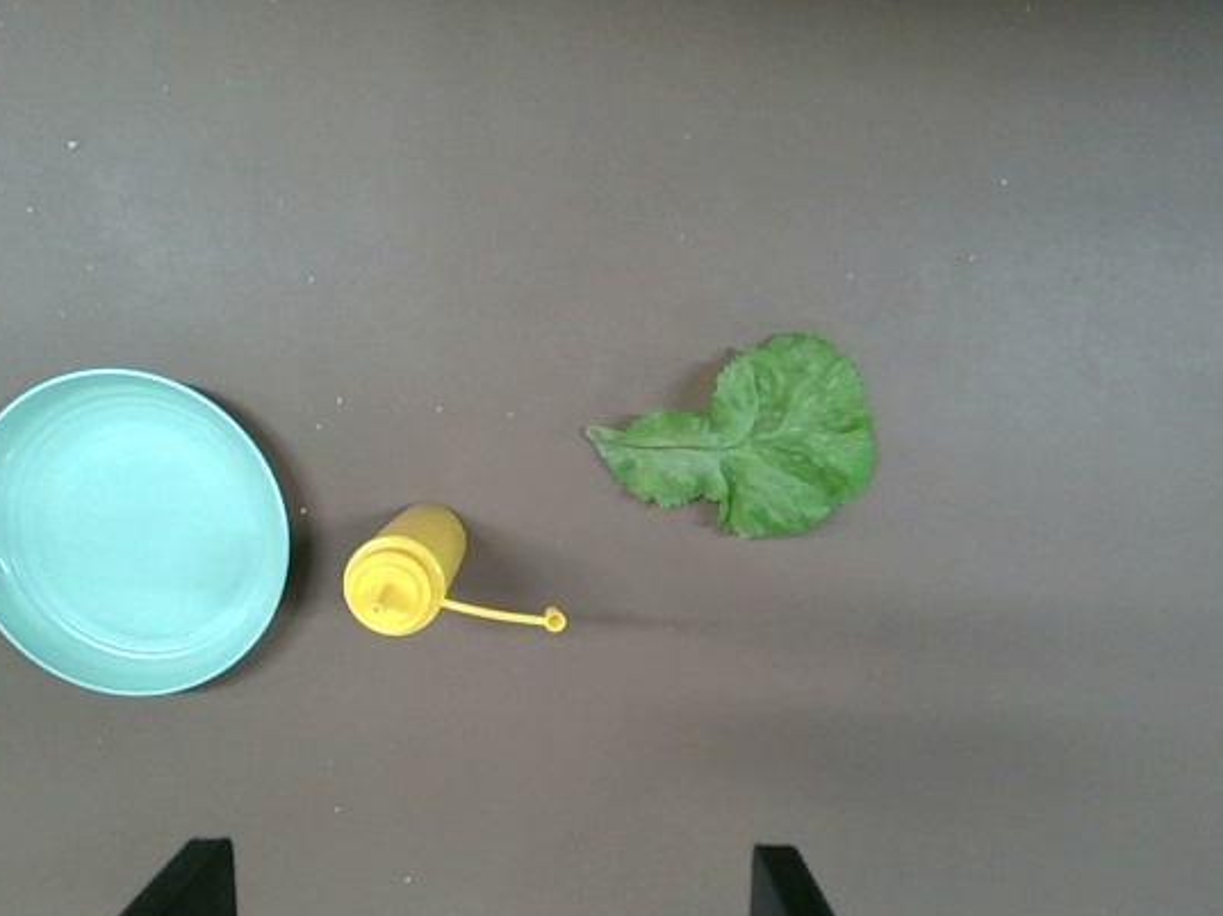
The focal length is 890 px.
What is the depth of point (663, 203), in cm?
51.1
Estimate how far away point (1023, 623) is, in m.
0.553
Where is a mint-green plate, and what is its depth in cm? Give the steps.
Position in the image: (121, 516)
Edge pixels: (124, 370), (124, 693)
Size in pixels = 693 − 370 = 323 px
True size ≈ 19.8 cm
Distance from the camera = focal length × true size / size in pixels = 890 × 19.8 / 323 = 54.6 cm
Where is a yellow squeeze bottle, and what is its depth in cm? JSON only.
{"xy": [404, 568], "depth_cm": 40.2}
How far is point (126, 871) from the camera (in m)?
0.589
